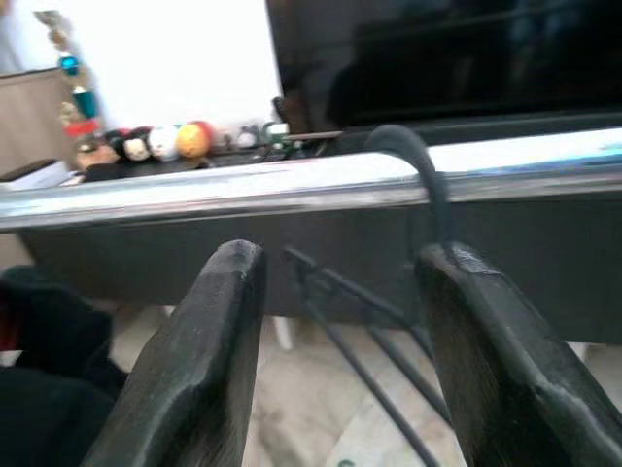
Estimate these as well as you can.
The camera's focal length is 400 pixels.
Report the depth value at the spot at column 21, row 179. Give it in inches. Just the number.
41.4
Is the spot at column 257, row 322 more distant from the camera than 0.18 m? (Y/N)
N
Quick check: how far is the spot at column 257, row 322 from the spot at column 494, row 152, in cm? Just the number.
11.2
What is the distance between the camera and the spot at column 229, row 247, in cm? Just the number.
9.2
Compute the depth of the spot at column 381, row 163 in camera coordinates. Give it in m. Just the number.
0.154
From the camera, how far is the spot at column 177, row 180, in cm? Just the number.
18.3
